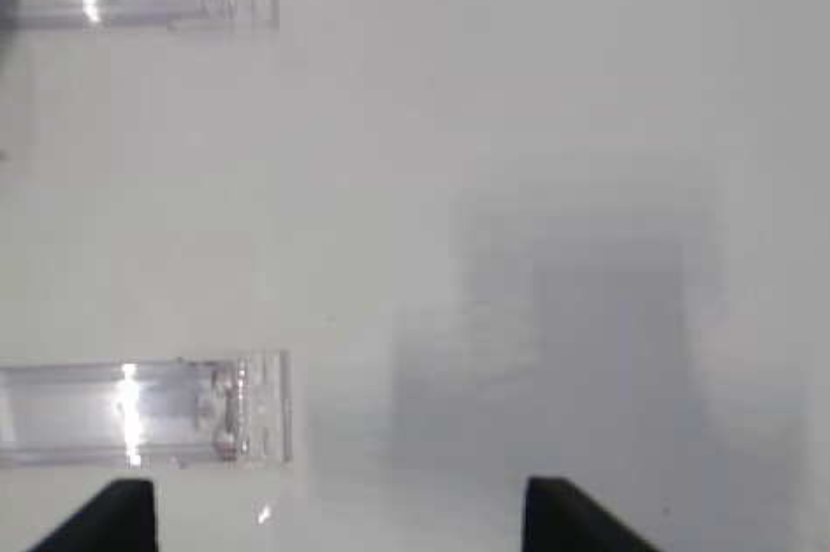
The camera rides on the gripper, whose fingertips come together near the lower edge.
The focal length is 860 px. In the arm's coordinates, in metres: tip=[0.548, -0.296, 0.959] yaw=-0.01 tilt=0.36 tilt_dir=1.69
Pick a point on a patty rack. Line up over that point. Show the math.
Patty rack: at (72, 414)
Going straight down, the gripper lands at: (359, 421)
Error right in the picture ≈ -0.099 m
Error up in the picture ≈ 0.002 m
Picture right, in the arm's axes = (cos(yaw), sin(yaw)) = (cos(-0.01), sin(-0.01)) = (1.000, -0.010)
Picture up, in the arm's axes = (-sin(yaw), cos(yaw)) = (0.010, 1.000)
Move = error right × picture right + error up × picture up = -0.099 × (1.000, -0.010) + 0.002 × (0.010, 1.000) = (-0.099, 0.003) m
Goal = tip + move = (0.548, -0.296) + (-0.099, 0.003) = (0.449, -0.293) m
Distance to move = √((-0.099)² + 0.003²) = 0.099 m
Lined up to begin with (within 0.02 m)? 0.099 ≥ 0.02, so no
